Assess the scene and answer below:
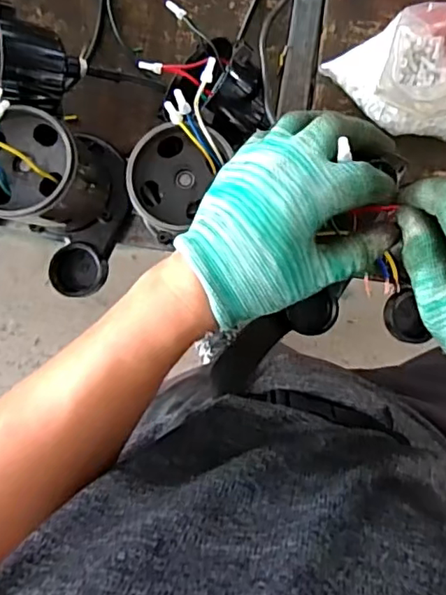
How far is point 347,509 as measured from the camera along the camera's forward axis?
0.334m

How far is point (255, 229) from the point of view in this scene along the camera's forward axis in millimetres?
325

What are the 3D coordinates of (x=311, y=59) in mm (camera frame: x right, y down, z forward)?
(103, -279, 613)

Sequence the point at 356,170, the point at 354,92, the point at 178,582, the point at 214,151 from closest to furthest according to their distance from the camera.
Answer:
the point at 178,582 < the point at 356,170 < the point at 214,151 < the point at 354,92

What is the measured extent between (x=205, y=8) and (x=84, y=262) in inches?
12.65

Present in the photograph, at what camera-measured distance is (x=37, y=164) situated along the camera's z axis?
1.532 feet

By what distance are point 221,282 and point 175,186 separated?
0.167m

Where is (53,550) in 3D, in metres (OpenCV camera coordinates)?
(-0.081, 0.118, 0.318)

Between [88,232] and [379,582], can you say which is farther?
[88,232]

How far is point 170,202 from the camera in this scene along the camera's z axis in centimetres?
47.7

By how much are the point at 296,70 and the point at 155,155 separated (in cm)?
25.2

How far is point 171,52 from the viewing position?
2.023 feet

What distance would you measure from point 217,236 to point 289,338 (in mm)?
1121

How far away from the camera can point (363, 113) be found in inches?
23.31

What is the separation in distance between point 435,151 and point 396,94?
4.89 inches

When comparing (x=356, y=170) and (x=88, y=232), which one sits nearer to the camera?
(x=356, y=170)

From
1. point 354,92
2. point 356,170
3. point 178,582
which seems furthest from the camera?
point 354,92

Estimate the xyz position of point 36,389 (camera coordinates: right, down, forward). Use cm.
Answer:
(-11.0, 5.0, 36.6)

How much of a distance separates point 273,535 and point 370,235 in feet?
0.545

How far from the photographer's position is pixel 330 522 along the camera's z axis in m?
0.316

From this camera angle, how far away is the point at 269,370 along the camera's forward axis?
50.2cm

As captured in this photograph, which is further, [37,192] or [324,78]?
[324,78]

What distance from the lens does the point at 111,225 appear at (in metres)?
0.606
